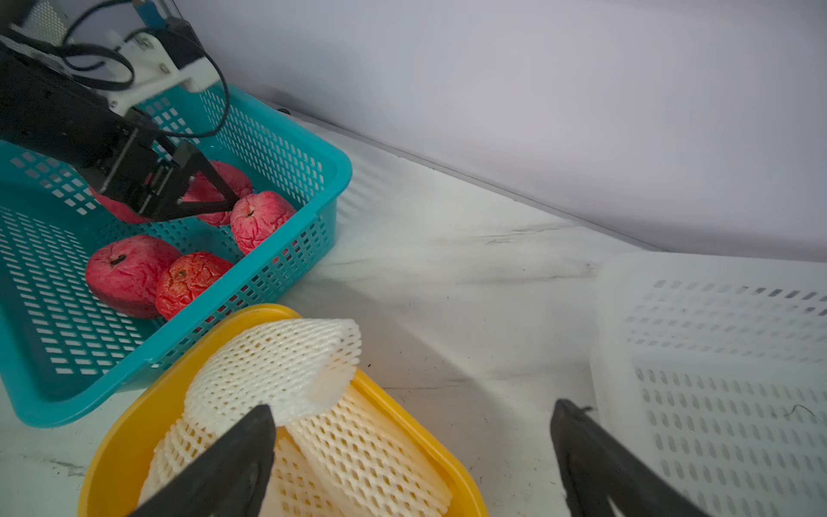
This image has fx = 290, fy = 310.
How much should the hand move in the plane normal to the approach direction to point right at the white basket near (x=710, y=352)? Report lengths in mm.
Right: 261 millimetres, then down: 97 millimetres
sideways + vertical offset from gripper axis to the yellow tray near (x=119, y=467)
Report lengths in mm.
Left: 197 millimetres, then down: 122 millimetres
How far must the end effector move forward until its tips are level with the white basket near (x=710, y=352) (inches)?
5.0 inches
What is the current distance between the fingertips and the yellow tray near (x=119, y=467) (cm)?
23.7 centimetres
